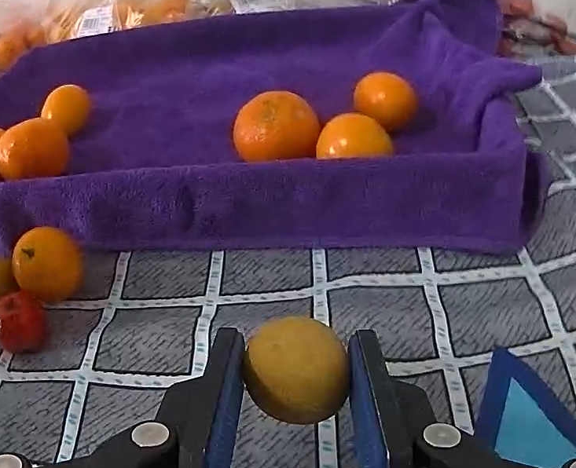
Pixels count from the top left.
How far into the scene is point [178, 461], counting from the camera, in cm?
~7.2 centimeters.
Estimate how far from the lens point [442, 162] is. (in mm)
~176 millimeters.
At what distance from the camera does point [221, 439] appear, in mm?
~79 millimeters.
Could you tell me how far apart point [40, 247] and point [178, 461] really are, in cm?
~13.7 centimeters.
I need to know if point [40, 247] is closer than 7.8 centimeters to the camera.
No.
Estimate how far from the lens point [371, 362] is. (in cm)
~9.9 centimeters.
